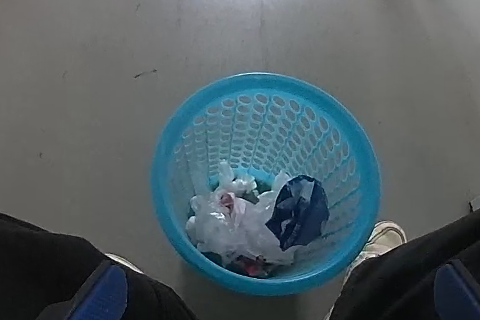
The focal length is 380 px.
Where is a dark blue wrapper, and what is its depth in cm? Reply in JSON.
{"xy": [300, 210], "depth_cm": 53.4}
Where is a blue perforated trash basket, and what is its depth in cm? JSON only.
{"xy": [212, 129], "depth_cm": 53.1}
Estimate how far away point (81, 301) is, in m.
0.088
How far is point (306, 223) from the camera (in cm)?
53.4
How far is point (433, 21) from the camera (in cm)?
102.2
